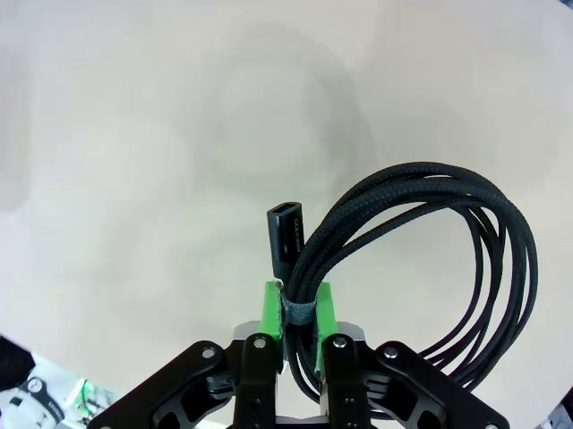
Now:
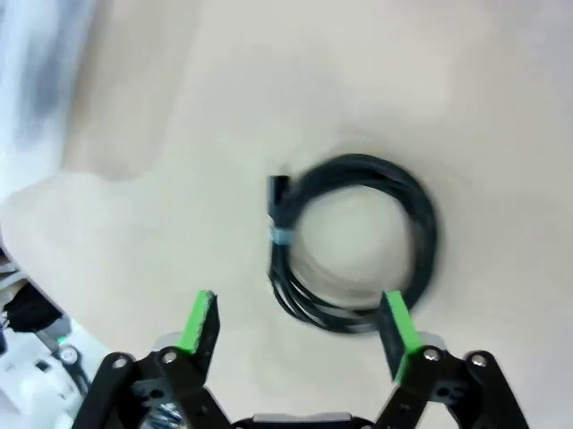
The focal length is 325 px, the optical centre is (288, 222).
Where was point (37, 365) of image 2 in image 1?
[11, 401]
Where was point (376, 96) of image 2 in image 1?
[151, 85]
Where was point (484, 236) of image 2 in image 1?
[279, 172]
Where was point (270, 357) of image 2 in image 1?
[157, 330]
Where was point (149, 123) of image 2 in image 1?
[19, 160]
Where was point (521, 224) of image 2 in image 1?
[313, 151]
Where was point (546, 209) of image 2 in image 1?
[337, 129]
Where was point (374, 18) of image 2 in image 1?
[138, 23]
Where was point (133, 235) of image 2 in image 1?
[33, 254]
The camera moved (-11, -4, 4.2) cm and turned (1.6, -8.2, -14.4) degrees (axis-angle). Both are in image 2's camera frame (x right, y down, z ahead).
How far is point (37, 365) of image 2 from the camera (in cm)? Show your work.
In image 1: (11, 401)
Lens distortion: too large to triangulate
Depth ~ 46.2 cm
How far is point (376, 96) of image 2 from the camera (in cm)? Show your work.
In image 1: (151, 85)
Lens distortion: too large to triangulate
Depth ~ 21.0 cm
